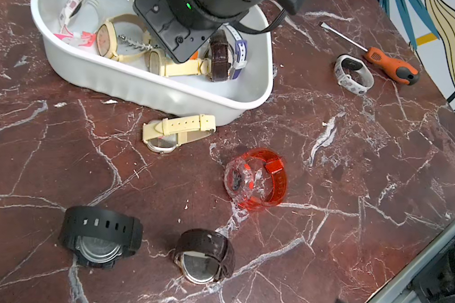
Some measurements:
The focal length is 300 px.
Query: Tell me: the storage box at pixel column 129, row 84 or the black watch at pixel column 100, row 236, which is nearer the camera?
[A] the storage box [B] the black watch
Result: [B] the black watch
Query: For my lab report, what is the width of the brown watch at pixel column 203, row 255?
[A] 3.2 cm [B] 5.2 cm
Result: [B] 5.2 cm
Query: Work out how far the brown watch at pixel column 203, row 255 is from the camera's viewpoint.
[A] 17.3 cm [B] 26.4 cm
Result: [B] 26.4 cm
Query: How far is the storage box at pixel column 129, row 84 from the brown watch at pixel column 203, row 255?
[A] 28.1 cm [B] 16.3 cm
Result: [B] 16.3 cm
